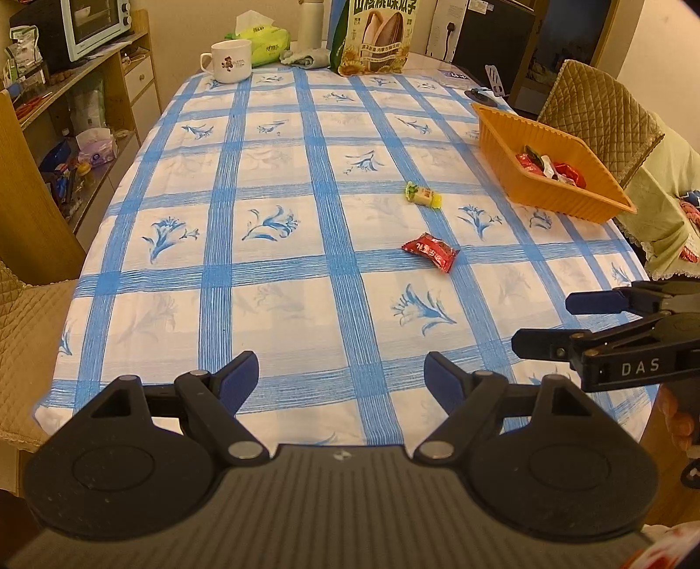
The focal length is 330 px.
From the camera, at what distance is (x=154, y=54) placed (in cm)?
101.2

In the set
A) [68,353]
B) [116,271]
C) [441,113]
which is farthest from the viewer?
[441,113]

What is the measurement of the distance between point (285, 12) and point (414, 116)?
0.993 meters

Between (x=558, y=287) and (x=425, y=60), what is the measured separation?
2.732 ft

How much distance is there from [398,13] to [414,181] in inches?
18.48

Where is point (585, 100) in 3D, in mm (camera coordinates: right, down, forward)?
(795, -575, 722)

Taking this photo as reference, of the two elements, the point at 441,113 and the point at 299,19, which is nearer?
the point at 441,113

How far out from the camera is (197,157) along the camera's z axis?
393 mm

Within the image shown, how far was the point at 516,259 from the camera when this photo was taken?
340mm

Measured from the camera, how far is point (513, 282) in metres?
0.319

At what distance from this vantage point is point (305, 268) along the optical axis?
0.301 metres

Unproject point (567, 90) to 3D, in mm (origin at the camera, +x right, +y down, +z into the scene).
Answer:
(768, -631, 775)

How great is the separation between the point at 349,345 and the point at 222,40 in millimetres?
1418

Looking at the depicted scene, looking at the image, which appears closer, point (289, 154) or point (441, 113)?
point (289, 154)

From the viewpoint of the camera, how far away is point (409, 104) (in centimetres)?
56.0

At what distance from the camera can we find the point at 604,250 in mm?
384

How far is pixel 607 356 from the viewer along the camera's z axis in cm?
12.2

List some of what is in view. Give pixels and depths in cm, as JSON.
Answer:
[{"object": "white mug", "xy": [230, 60], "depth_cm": 51.2}]
